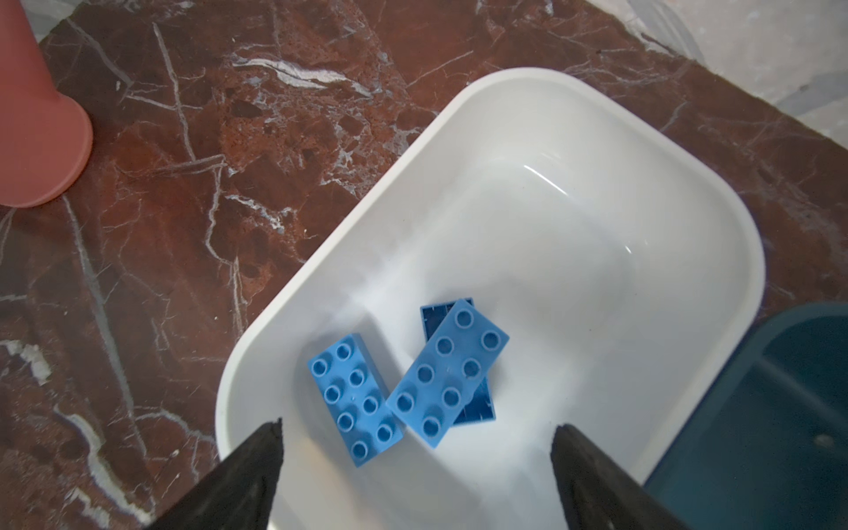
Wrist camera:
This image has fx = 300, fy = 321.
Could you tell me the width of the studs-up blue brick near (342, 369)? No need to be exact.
approx. 3cm
